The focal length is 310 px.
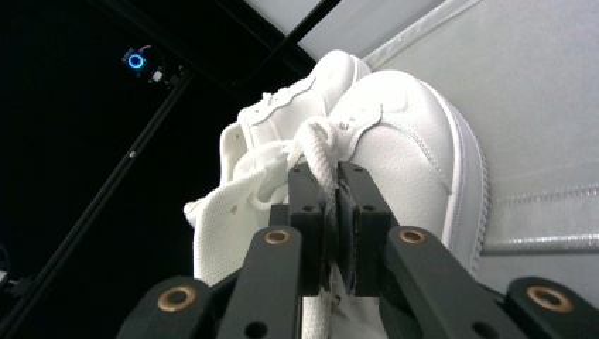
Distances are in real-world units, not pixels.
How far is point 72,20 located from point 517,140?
1.47m

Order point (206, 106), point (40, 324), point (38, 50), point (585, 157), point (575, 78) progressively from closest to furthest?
1. point (585, 157)
2. point (575, 78)
3. point (40, 324)
4. point (38, 50)
5. point (206, 106)

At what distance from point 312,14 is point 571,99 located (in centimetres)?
106.4

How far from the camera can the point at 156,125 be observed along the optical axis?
4.042ft

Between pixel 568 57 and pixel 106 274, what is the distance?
1261mm

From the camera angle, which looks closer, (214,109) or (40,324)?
(40,324)

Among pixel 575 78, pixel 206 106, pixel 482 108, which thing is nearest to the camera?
pixel 575 78

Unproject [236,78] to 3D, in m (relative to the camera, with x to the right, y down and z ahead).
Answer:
(-0.299, -0.437, 1.476)

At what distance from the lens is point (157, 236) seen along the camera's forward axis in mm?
1162

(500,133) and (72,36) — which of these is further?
(72,36)

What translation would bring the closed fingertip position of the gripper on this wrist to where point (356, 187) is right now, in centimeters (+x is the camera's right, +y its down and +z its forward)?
(0.8, -0.1, -2.2)

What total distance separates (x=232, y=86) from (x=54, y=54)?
2.166 feet

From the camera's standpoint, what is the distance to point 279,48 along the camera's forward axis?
1.29 metres

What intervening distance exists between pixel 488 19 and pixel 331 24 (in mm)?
1471

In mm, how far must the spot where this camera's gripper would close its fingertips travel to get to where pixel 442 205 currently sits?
63

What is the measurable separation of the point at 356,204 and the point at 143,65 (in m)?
1.42

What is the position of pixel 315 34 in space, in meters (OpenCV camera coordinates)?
(0.091, -0.725, 1.651)

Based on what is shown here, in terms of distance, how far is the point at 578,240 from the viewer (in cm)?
12.4

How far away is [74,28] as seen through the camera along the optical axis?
1.13 m

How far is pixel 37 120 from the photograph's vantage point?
3.337ft

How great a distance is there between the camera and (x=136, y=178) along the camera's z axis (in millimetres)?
1154

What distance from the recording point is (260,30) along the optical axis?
146.6 cm

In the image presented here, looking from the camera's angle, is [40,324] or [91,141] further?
[91,141]

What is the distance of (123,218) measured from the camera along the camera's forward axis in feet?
3.62

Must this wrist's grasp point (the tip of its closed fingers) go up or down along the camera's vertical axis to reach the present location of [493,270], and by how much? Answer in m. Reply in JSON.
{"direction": "down", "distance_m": 0.041}

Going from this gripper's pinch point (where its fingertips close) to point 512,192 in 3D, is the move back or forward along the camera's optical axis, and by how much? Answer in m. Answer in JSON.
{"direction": "forward", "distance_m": 0.044}

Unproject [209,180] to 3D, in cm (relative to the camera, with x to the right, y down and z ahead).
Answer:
(-38.4, 4.8, 132.6)
